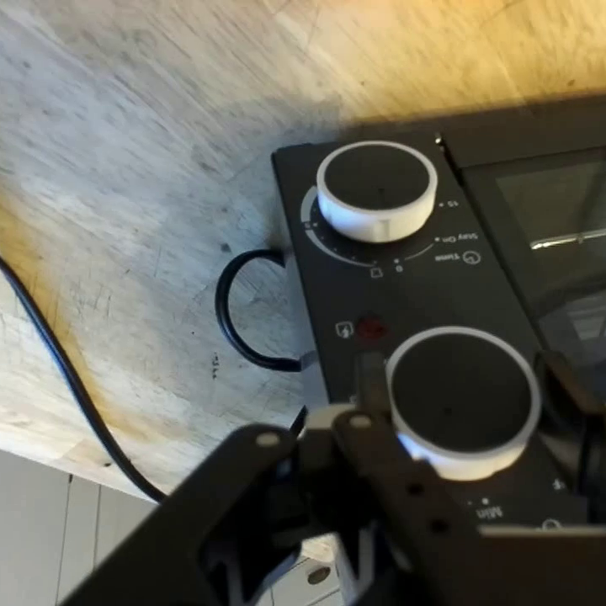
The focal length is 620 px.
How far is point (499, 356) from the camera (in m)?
0.174
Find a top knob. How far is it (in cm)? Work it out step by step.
Location: (375, 175)
Opposite edges: (317, 191), (434, 191)
Size in the image = 434 − 317 = 117 px
True size ≈ 4.1 cm
Depth = focal length × true size / size in the image = 620 × 4.1 / 117 = 21.7 cm
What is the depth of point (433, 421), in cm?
16.2
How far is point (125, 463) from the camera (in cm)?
39.8
